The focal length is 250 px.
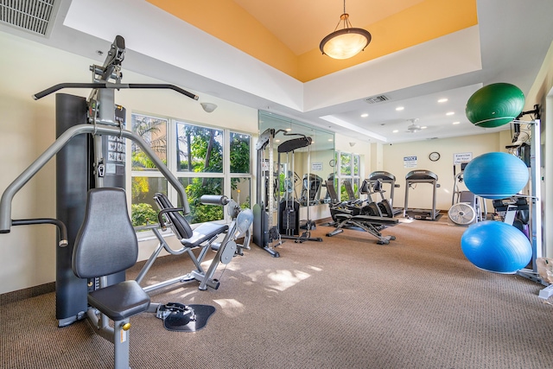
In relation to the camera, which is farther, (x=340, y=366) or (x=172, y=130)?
(x=172, y=130)

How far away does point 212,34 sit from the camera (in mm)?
3680

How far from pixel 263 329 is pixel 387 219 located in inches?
144

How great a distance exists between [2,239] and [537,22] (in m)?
5.41

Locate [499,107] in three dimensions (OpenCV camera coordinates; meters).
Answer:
(2.14, -0.74, 2.37)

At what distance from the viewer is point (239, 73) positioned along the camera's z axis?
3.81 m

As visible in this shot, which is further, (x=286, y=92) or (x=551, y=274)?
(x=286, y=92)

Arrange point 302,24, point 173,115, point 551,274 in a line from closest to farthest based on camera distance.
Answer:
point 551,274
point 173,115
point 302,24

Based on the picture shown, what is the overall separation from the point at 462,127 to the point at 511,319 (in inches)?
281

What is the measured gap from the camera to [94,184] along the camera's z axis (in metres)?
2.09

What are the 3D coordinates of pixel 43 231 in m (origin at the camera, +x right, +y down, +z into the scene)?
(-2.43, 0.49, 2.58)

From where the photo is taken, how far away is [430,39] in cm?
368

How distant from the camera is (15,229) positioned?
240cm

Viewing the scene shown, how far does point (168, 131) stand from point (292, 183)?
103 inches

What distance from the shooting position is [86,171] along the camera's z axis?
2078 mm

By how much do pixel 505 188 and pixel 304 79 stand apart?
4108 mm

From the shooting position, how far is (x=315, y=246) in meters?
4.41

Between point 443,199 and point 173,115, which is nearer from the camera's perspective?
point 173,115

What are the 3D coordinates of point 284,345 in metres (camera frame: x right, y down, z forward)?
(0.06, 1.15, 1.76)

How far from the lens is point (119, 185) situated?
217 cm

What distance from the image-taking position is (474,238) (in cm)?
232

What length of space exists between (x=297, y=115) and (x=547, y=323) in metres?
4.69

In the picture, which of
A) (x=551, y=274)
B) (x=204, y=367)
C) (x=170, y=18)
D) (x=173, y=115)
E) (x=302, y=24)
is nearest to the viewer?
(x=204, y=367)
